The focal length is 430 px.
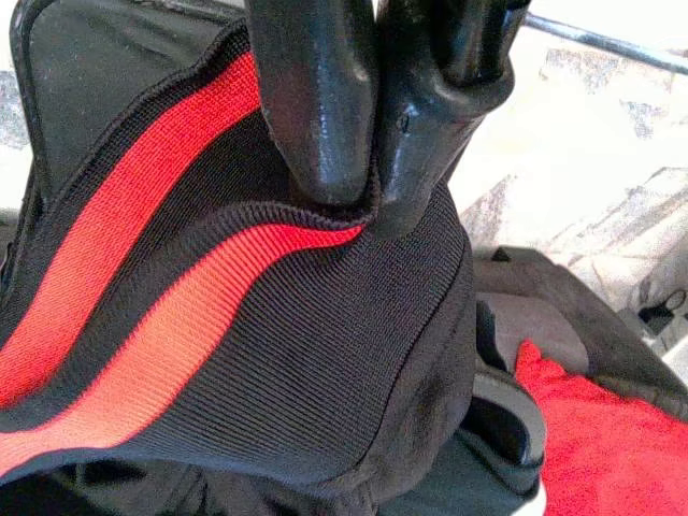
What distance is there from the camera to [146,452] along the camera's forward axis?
8.7cm

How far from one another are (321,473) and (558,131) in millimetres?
953

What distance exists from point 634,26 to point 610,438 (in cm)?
70.8

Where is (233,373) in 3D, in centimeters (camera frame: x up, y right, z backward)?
(-2.1, -2.2, -8.4)

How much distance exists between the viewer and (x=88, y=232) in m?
0.088

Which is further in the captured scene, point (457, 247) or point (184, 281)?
point (457, 247)

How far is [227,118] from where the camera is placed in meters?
0.094

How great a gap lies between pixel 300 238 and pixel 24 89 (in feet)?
0.980

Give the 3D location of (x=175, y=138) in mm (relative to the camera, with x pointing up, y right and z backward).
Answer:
(27, -36, -92)

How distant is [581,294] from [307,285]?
1.066 metres

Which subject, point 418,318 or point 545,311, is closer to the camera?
point 418,318

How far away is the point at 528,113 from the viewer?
33.32 inches

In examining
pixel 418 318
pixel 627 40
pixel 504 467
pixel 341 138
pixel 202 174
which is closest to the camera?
pixel 341 138

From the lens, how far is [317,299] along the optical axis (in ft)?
0.305

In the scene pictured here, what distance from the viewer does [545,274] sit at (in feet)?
3.398

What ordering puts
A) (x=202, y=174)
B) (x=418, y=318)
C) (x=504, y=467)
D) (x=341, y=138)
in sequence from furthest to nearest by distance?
(x=504, y=467) > (x=418, y=318) > (x=202, y=174) > (x=341, y=138)

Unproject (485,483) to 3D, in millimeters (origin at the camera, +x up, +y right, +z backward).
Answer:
(-109, 70, -215)

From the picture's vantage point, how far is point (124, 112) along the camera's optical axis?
0.090m

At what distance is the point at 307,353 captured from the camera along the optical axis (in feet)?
0.310

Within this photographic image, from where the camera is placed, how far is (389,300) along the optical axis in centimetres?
11.0

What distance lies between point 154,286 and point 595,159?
1076 millimetres

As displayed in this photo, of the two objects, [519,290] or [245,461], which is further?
[519,290]

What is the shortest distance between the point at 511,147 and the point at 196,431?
0.923 meters
